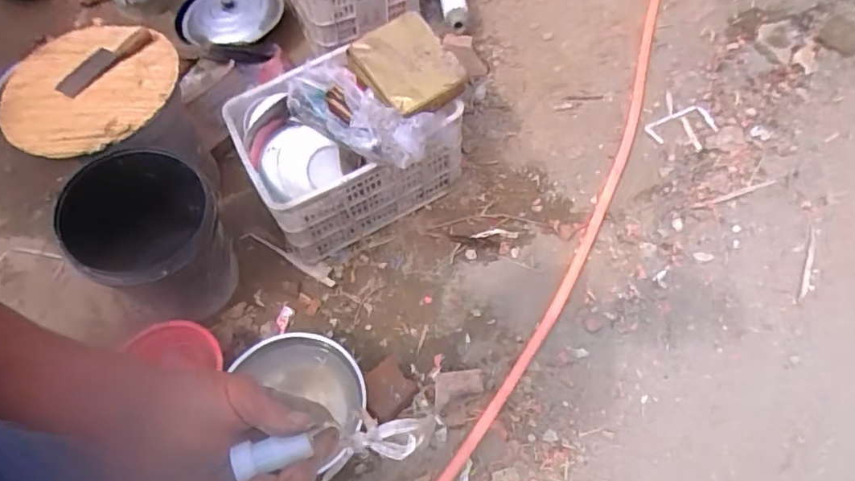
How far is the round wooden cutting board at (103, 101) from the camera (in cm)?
131.6
